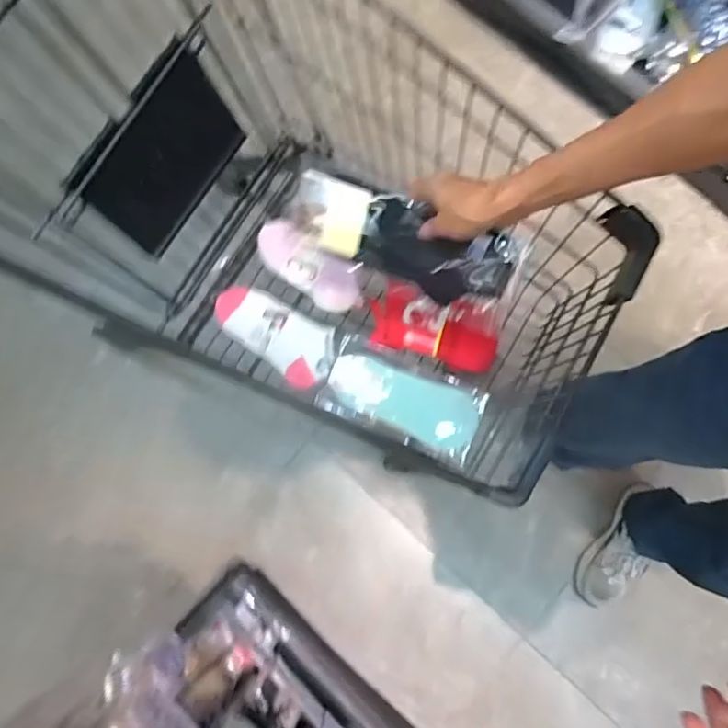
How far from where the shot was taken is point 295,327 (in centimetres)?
78.0

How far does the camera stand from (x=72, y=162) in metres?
0.573

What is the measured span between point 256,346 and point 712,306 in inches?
42.11

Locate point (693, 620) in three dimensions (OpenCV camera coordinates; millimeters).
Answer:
(712, 555, 1166)

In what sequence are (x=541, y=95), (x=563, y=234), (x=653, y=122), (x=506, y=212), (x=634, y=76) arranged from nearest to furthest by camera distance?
(x=653, y=122)
(x=506, y=212)
(x=563, y=234)
(x=634, y=76)
(x=541, y=95)

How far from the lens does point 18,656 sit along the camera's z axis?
1.038m

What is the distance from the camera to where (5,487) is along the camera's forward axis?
1196 millimetres

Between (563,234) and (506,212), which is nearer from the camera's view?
(506,212)

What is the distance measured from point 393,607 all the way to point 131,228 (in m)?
0.903

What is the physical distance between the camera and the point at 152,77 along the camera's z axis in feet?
2.025

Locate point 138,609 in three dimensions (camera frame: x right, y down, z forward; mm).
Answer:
(-476, 519, 1139)

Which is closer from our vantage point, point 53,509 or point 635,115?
point 635,115

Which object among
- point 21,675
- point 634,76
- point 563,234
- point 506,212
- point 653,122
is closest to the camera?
point 653,122

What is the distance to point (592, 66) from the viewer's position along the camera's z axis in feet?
4.030

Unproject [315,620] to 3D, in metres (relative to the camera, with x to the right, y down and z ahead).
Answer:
(-0.101, 0.540, 1.135)

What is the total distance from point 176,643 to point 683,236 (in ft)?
4.359

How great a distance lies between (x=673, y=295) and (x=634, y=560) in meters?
0.610

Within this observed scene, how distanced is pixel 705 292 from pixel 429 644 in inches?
39.82

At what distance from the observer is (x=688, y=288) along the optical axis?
126.1cm

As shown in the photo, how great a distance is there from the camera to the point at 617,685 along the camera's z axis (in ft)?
3.626

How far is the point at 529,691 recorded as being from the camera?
1135 mm

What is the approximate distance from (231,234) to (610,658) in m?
1.115

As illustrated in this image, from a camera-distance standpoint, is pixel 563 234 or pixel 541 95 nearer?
pixel 563 234
